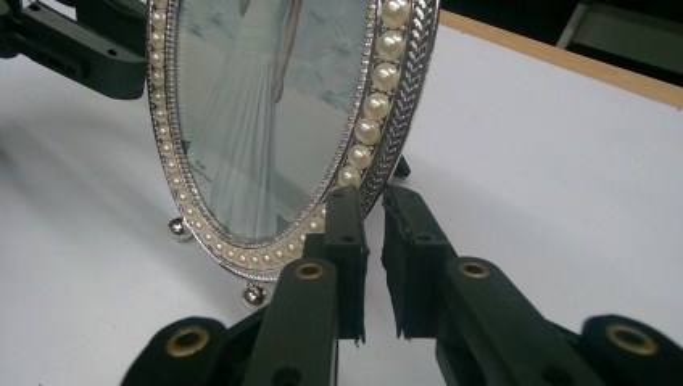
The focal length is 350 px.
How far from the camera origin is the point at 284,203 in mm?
130

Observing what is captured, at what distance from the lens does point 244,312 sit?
155 mm

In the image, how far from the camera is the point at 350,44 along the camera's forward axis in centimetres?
10.1

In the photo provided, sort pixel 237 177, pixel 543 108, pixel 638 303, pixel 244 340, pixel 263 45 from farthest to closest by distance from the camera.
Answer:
1. pixel 543 108
2. pixel 638 303
3. pixel 237 177
4. pixel 263 45
5. pixel 244 340

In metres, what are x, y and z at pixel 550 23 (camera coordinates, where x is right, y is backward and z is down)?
(0.889, -1.475, -0.721)

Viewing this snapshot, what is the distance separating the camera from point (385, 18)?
3.48 inches

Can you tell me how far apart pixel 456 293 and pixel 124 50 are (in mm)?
171

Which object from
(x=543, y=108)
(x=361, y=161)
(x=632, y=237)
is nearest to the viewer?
(x=361, y=161)

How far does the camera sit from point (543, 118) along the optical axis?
0.908 feet

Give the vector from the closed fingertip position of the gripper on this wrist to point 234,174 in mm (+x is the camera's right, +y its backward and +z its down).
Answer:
(-53, -32, -14)

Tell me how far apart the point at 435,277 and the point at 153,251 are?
0.150m

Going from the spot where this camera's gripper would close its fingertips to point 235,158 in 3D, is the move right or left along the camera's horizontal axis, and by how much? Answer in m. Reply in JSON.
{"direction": "left", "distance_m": 0.051}

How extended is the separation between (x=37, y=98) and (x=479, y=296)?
1.040ft

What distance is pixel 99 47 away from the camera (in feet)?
0.490

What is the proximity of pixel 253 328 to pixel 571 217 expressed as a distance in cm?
20.9

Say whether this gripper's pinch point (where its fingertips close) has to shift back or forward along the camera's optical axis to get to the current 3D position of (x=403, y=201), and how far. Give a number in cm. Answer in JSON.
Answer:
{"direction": "back", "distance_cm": 1.9}

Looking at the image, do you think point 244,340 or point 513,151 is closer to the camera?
point 244,340

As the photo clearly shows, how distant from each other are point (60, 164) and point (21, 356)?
11.5cm

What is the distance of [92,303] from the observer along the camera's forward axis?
0.153m

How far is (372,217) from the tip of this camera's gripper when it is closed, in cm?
8.4

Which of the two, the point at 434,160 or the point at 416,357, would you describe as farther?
the point at 434,160

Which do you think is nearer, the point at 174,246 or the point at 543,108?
the point at 174,246

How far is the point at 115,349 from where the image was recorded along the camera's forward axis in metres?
0.141

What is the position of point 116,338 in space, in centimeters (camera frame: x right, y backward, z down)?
(-9.3, -14.4, 6.1)

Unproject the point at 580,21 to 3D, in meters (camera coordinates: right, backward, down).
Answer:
(0.967, -1.400, -0.691)

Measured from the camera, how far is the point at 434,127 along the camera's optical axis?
25.9 cm

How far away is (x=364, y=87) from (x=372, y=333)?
10.7 centimetres
